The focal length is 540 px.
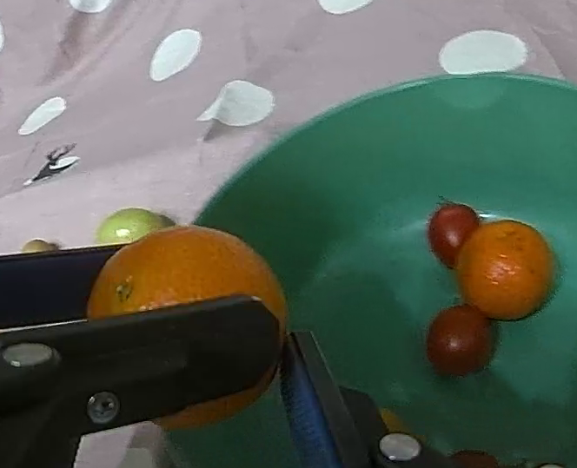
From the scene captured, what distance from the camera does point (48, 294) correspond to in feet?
0.397

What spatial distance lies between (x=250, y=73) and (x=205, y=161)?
0.143m

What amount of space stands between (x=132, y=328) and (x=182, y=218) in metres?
0.281

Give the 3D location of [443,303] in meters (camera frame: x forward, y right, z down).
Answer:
(0.239, 0.072, 0.032)

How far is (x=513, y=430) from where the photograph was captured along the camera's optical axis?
18.4 cm

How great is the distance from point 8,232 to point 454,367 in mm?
374

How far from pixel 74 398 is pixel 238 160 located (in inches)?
11.27

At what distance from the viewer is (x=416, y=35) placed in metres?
0.413

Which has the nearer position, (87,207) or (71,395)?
(71,395)

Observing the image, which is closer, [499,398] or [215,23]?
[499,398]

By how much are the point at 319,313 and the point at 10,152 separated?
0.482m

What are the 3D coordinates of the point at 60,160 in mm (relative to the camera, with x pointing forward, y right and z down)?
(497, -228, -74)

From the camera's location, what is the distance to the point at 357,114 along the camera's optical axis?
0.806ft

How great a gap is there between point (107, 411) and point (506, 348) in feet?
0.605

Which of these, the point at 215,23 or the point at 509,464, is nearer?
the point at 509,464

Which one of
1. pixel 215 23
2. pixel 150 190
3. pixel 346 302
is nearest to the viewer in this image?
pixel 346 302

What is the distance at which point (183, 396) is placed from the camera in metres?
0.079

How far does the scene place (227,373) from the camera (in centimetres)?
9.3

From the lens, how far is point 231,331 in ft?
0.302

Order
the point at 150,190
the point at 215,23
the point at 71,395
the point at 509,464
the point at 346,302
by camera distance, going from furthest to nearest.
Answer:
the point at 215,23
the point at 150,190
the point at 346,302
the point at 509,464
the point at 71,395

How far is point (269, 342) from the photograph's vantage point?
0.324 feet

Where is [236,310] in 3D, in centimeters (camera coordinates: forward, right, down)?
(9.2, -0.9, 1.3)

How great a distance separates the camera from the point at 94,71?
0.608 m
